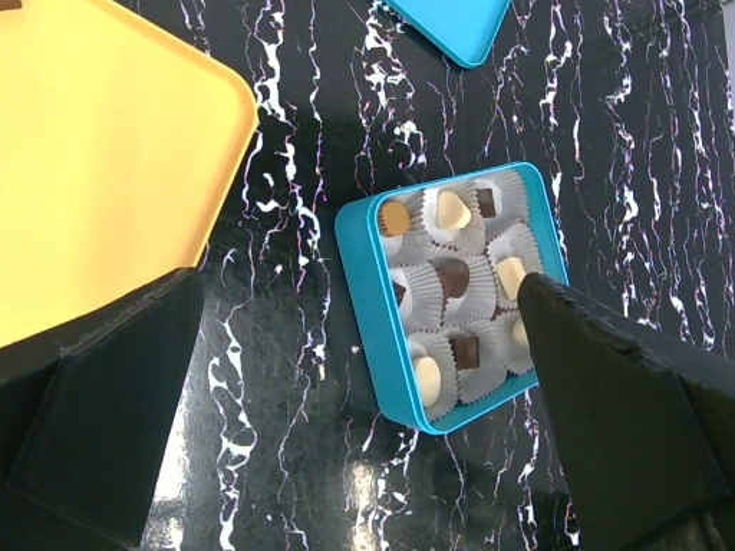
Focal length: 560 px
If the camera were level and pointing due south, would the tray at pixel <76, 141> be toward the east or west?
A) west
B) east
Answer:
B
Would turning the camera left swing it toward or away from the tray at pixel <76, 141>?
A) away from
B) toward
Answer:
B
